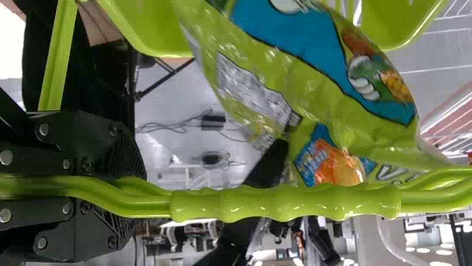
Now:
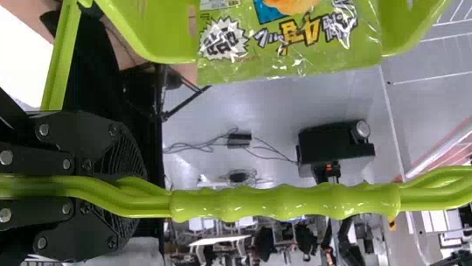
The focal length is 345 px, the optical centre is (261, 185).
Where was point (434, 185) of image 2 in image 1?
moved
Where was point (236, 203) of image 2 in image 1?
moved
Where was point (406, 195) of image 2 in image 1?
moved
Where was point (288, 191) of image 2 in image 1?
moved
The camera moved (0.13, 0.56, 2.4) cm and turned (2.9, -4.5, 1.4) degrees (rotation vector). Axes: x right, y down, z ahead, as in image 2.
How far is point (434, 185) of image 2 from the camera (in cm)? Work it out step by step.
Same point in image 1: it moved, so can't triangulate
Depth ≈ 16.5 cm
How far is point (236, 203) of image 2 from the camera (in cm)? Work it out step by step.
Same point in image 1: it moved, so can't triangulate
Depth ≈ 15.2 cm
